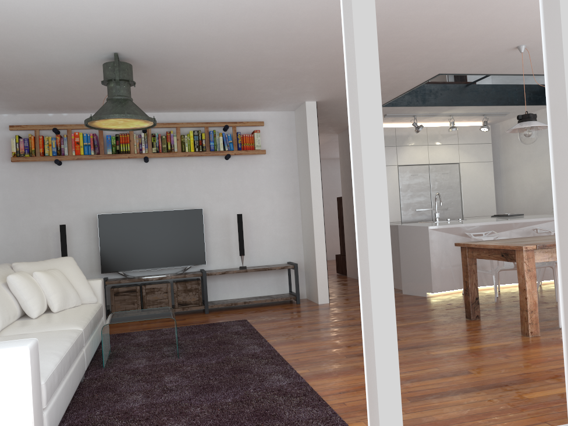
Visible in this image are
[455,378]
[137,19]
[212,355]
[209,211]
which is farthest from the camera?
[209,211]

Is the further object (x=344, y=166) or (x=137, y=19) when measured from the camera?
(x=344, y=166)

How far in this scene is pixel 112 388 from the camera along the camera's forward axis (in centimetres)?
343

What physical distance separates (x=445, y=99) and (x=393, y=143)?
1.31 meters

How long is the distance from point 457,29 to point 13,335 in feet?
13.1

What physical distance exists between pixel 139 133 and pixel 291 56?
2.64 meters

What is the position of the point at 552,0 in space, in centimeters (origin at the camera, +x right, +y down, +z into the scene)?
(106, -83, 202)

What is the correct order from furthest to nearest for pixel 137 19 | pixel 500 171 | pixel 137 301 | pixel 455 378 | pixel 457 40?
1. pixel 500 171
2. pixel 137 301
3. pixel 457 40
4. pixel 137 19
5. pixel 455 378

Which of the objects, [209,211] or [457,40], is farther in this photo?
[209,211]

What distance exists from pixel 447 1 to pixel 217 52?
1870 mm

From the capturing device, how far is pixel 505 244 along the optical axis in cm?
435

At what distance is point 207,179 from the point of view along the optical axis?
21.7 ft

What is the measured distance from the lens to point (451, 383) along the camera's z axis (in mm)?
3132

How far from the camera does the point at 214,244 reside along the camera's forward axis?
260 inches

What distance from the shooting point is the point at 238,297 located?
6660mm

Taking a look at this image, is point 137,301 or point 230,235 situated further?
point 230,235

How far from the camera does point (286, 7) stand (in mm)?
3519

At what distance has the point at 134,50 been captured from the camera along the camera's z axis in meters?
4.19

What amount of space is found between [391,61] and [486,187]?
457 cm

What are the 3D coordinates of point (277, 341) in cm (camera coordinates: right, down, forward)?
(-6, 113, 454)

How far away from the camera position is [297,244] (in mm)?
6864

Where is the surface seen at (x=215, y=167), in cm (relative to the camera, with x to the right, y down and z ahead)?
(-88, -58, 664)

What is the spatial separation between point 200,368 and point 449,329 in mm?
2236
